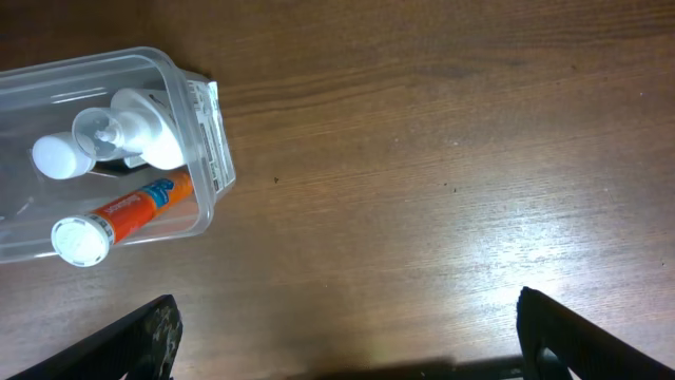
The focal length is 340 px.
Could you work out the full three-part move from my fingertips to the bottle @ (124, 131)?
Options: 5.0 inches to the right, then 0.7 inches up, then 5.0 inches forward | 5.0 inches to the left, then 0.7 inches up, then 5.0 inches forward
5.0 inches to the left, then 0.7 inches up, then 5.0 inches forward
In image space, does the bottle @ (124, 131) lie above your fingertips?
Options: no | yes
yes
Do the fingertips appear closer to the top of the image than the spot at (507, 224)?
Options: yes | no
no
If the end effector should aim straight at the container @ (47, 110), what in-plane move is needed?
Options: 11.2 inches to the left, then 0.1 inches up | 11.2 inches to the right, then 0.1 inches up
11.2 inches to the left, then 0.1 inches up
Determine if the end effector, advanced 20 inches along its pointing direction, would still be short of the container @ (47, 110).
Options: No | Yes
No
